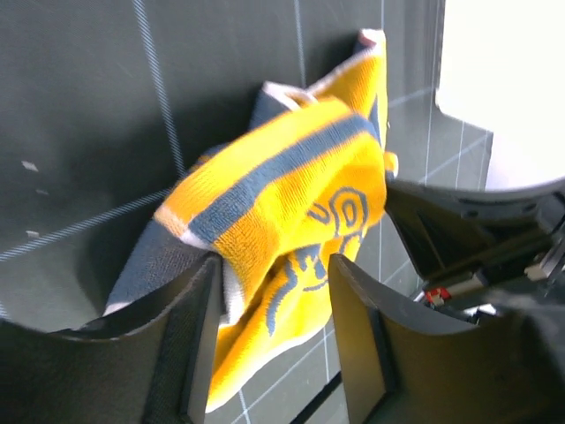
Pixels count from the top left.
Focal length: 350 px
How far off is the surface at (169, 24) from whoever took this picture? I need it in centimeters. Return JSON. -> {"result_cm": 17.6}
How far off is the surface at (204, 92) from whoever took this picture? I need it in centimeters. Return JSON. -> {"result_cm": 20.0}
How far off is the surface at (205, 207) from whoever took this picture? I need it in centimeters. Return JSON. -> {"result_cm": 13.8}
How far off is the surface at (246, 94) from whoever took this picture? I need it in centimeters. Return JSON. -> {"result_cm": 22.1}
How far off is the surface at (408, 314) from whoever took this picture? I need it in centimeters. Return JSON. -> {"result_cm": 7.6}
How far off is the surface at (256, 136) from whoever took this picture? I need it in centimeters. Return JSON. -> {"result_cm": 16.3}
